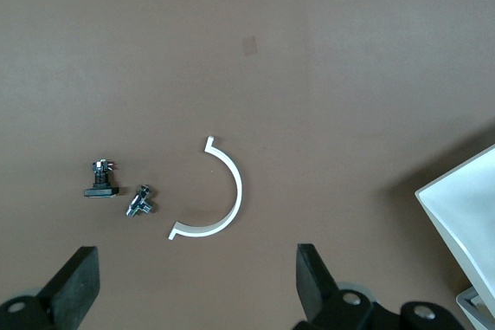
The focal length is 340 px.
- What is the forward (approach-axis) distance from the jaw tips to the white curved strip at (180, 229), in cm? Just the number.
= 41.0
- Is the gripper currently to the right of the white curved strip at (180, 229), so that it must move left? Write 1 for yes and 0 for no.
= 1
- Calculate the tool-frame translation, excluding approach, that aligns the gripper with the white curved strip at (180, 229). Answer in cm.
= left by 6.1, down by 15.6
